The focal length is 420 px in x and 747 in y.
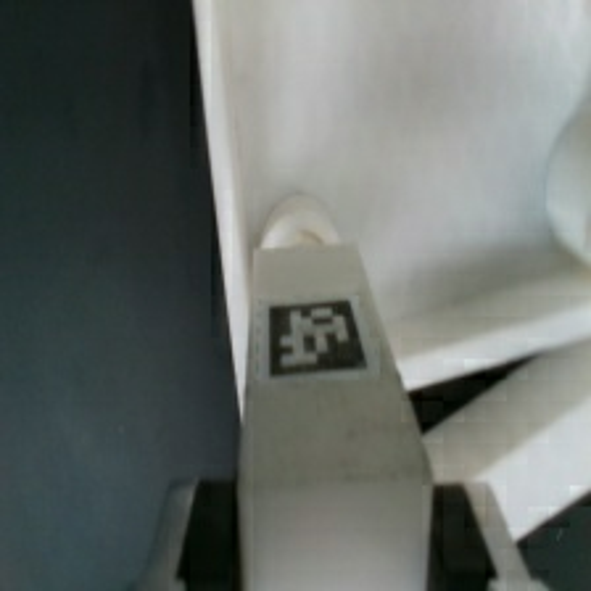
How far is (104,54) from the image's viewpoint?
0.155 meters

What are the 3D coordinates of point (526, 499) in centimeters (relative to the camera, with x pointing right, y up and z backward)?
(8.4, -4.4, -15.5)

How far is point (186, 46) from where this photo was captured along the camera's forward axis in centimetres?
15.6

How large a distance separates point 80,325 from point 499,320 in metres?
0.169

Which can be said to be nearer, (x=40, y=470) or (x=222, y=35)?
(x=222, y=35)

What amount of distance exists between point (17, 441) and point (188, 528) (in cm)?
13.9

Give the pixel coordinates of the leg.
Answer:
[317, 344]

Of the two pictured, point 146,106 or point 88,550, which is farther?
point 88,550

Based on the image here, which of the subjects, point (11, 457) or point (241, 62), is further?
point (11, 457)

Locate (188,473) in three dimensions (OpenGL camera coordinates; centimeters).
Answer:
(-4.7, -4.4, -17.8)

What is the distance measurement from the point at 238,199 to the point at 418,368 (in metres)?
0.080

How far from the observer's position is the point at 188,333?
0.559 feet

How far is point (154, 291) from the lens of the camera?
0.168 metres

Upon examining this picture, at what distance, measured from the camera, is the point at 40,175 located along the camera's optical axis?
0.161 m

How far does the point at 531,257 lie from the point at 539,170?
0.019 m

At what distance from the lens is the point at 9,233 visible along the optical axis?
0.535 feet

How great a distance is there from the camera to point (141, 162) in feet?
0.528

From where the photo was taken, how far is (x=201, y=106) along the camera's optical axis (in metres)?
0.159
